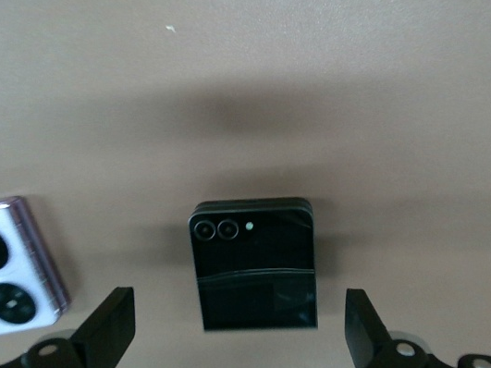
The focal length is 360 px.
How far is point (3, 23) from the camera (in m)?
0.188
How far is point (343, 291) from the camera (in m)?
0.229
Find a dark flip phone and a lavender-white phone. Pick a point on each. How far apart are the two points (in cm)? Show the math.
Dark flip phone: pixel (254, 263), depth ≈ 20.7 cm
Lavender-white phone: pixel (7, 267), depth ≈ 21.5 cm
Gap across the image ≈ 15.0 cm
Depth gap = 21.5 - 20.7 = 0.8 cm
Distance = sqrt(gap across the image^2 + depth gap^2) = sqrt(15.0^2 + 0.8^2) = 15.0 cm
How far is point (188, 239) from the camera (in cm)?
22.2
